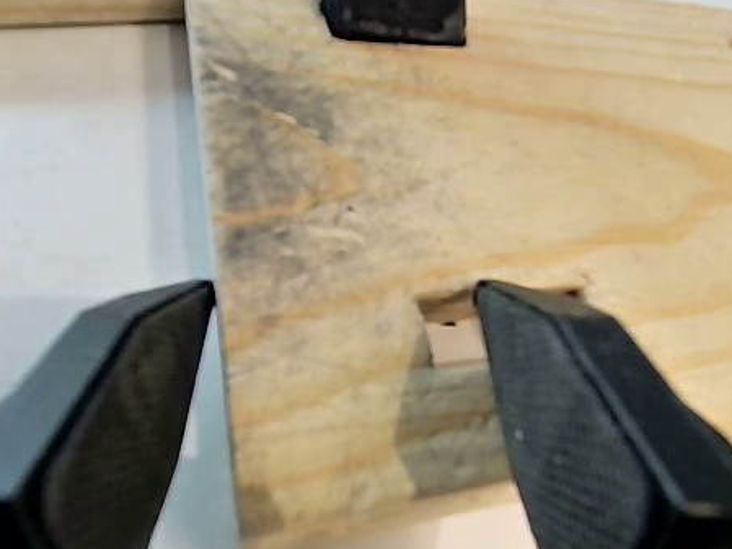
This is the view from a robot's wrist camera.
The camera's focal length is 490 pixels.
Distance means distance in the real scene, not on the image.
Euclidean distance pixel (410, 305) to pixel (23, 269): 9.8 cm
pixel (514, 111) distance from pixel (361, 499): 10.9 cm
sensor-to-pixel (514, 111) distance: 14.1 cm
farther one between pixel (410, 305) and pixel (662, 238): pixel (662, 238)
distant one of pixel (434, 202), pixel (361, 499): pixel (434, 202)
pixel (450, 178) ↔ pixel (434, 202) distance: 1.0 cm
